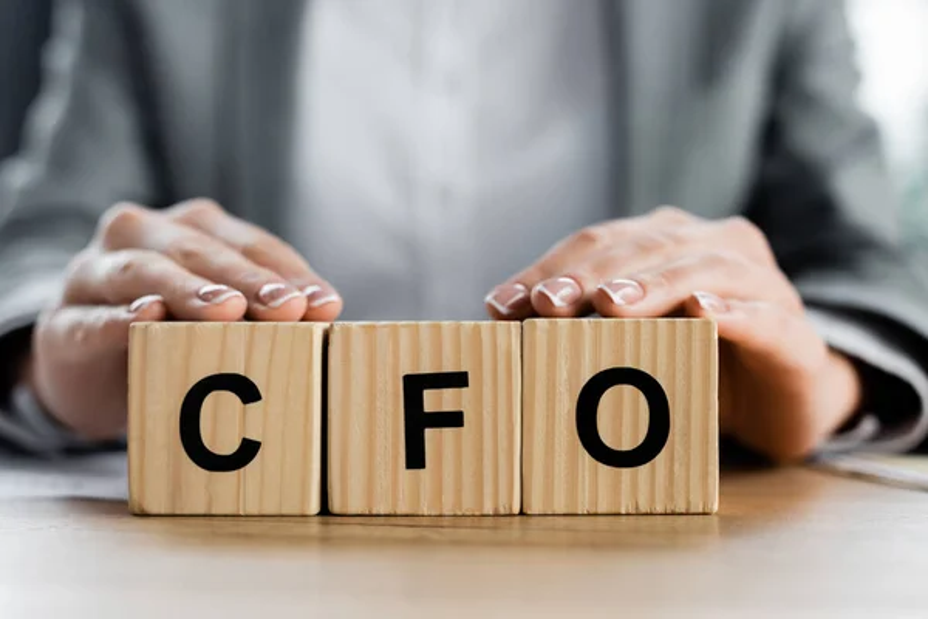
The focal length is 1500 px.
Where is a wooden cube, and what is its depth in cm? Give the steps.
Position in the image: (225, 418)
Edge pixels: (129, 466), (322, 370)
Size in the image = √((322 - 129)² + (466 - 370)²) = 216 px
Actual size ≈ 5.5 cm
Depth = focal length × actual size / size in the image = 1500 × 5.5 / 216 = 38.2 cm
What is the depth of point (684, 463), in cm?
38.4
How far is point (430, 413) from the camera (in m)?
0.380
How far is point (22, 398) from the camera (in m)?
0.542
